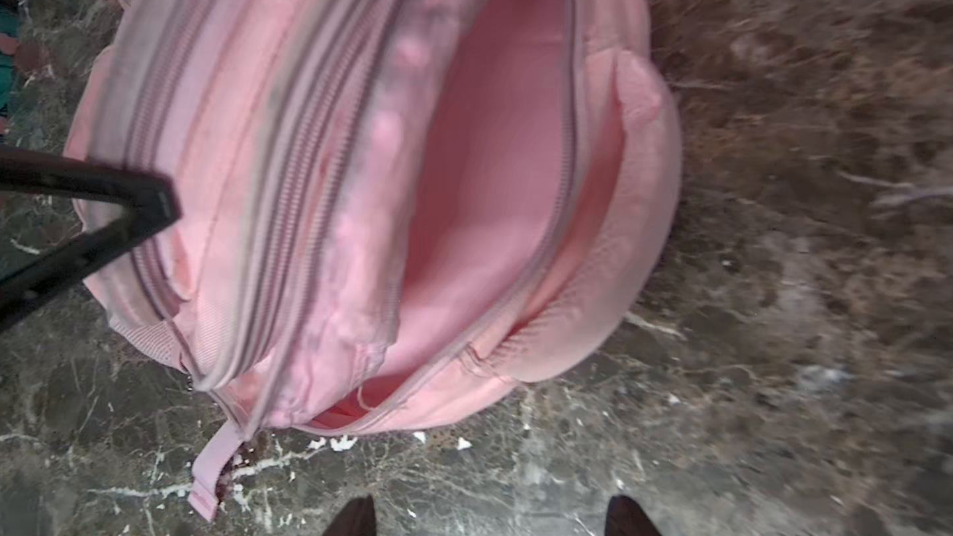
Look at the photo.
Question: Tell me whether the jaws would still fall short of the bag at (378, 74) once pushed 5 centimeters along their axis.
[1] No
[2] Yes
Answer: [2] Yes

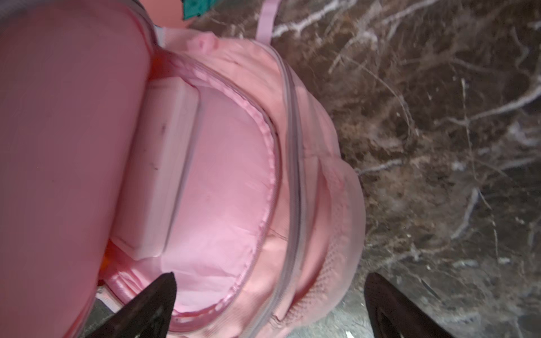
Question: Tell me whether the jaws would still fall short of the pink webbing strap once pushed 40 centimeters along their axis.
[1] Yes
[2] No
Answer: [2] No

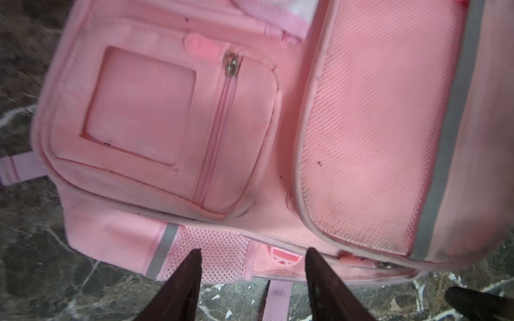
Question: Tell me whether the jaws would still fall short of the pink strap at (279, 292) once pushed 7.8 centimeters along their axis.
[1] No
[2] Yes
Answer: [1] No

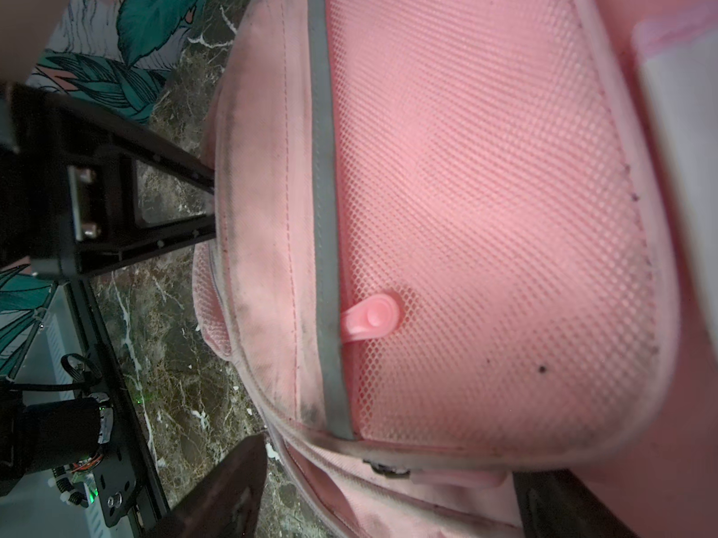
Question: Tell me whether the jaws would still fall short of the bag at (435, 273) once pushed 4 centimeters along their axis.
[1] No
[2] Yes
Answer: [1] No

